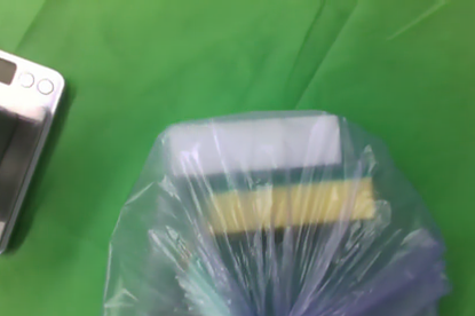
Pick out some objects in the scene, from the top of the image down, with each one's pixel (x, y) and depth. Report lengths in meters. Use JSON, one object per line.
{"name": "white rectangular block", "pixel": [210, 148], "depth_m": 0.278}
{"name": "yellow sponge", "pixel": [323, 202], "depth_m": 0.287}

